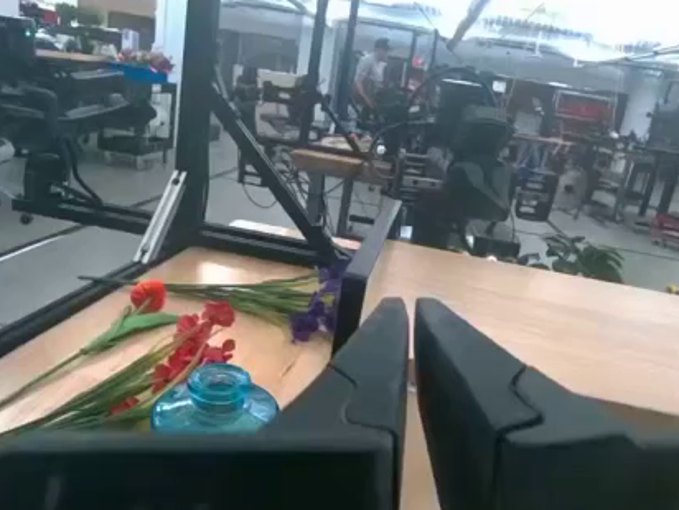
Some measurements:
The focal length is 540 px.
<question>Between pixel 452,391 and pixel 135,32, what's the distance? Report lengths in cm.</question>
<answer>473.5 cm.</answer>
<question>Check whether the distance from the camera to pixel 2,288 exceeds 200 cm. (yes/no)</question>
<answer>Yes.</answer>
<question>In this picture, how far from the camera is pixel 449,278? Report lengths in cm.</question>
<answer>34.1 cm.</answer>
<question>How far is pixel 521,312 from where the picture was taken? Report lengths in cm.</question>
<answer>29.9 cm.</answer>
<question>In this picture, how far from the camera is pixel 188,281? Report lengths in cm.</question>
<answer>67.1 cm.</answer>
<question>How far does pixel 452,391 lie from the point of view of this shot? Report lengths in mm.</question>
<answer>79 mm.</answer>
